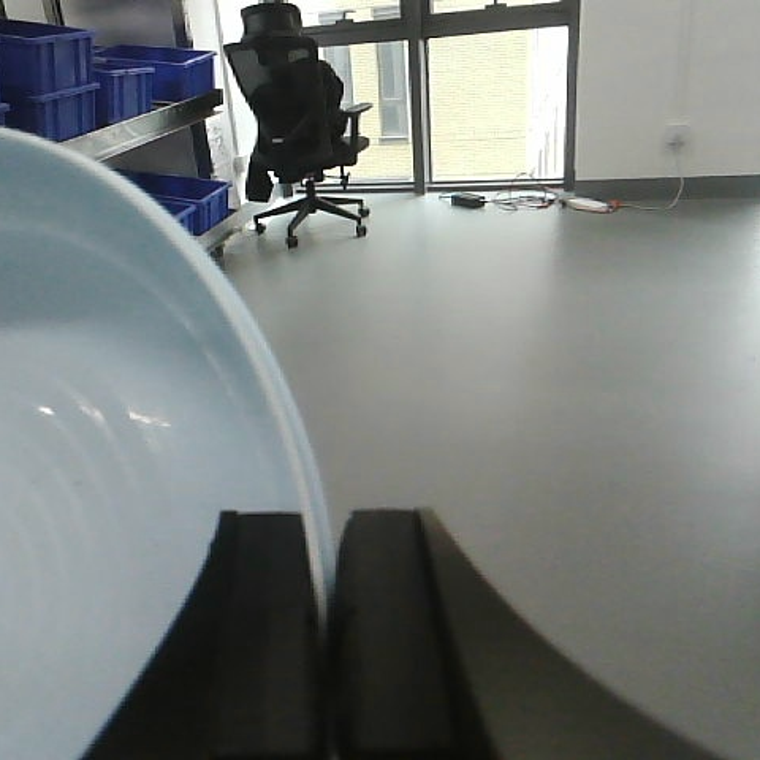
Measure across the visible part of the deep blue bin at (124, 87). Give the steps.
Physical span ≈ 16.5 cm
Edges: (124, 67), (124, 119)
Span in pixels = 119 - 67 = 52 px
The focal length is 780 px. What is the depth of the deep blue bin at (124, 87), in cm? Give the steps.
Depth = focal length × physical span / span in pixels = 780 × 16.5 / 52 = 247.5 cm
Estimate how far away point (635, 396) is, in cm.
210.9
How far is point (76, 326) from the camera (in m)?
0.170
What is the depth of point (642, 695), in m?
1.281
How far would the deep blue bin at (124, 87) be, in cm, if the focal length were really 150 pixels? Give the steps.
Depth = focal length × physical span / span in pixels = 150 × 16.5 / 52 = 47.6 cm
